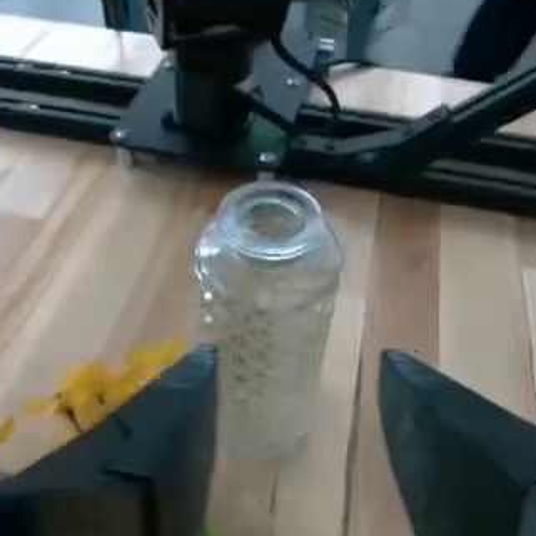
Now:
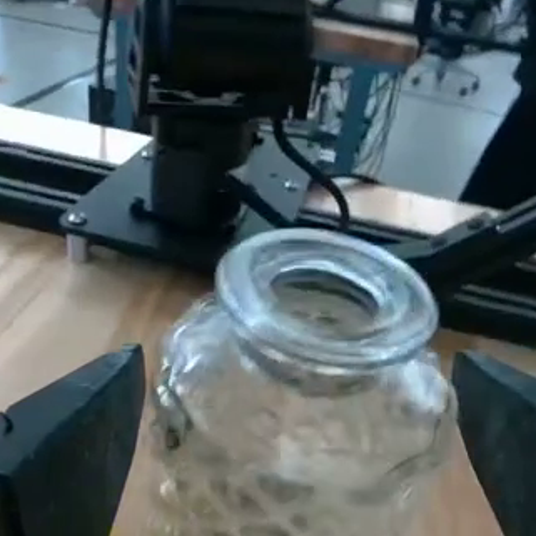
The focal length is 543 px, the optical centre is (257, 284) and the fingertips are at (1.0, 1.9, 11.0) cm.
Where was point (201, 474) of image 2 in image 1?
[224, 311]
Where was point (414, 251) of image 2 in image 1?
[387, 140]
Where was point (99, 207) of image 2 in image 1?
[138, 123]
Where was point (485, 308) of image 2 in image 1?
[445, 181]
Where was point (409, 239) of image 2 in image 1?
[391, 125]
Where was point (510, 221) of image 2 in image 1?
[462, 111]
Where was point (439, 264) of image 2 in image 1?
[407, 149]
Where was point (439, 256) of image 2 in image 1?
[405, 144]
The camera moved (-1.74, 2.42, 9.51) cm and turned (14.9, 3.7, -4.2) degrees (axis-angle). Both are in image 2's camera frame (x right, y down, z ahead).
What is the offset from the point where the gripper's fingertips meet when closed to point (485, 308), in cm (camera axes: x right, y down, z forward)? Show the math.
In image 1: (445, 181)
Lens distortion: small
With the camera's turn undone = (445, 181) rotated by (-14.9, -3.7, 4.2) degrees = (406, 336)
Parallax in x = 406 - 485 = -79 px
Pixels from centre = 406 - 257 = 149 px
Depth = (focal length * move right - pixels from centre * move ahead) / parallax = (543 * (-1.74) - 149 * 9.51) / (-79) = (-944.82 - 1416.99) / (-79) = -2361.81 / (-79) = 29.9 cm
Right of the camera = (x - centre x) * depth / focal length = (485 - 257) * 29.9 / 543 = 12.6 cm
Down from the camera = (y - centre y) * depth / focal length = (308 - 284) * 29.9 / 543 = 1.3 cm
Offset = (right, down, depth) - fingertips = (12.6, 1.3, 29.9) - (1.0, 1.9, 11.0) = (11.6, -0.6, 18.9) cm
Would the fingertips close on that exact spot? no
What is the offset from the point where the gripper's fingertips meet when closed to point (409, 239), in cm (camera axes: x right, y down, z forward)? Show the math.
In image 1: (391, 125)
Lens distortion: small
With the camera's turn undone = (391, 125) rotated by (-14.9, -3.7, 4.2) degrees = (356, 280)
Parallax in x = 356 - 409 = -53 px
Pixels from centre = 356 - 257 = 99 px
Depth = (focal length * move right - pixels from centre * move ahead) / parallax = (543 * (-1.74) - 99 * 9.51) / (-53) = (-944.82 - 941.49) / (-53) = -1886.31 / (-53) = 35.6 cm
Right of the camera = (x - centre x) * depth / focal length = (409 - 257) * 35.6 / 543 = 10.0 cm
Down from the camera = (y - centre y) * depth / focal length = (239 - 284) * 35.6 / 543 = -3.0 cm
Offset = (right, down, depth) - fingertips = (10.0, -3.0, 35.6) - (1.0, 1.9, 11.0) = (9.0, -4.9, 24.6) cm
Would the fingertips close on that exact spot? no
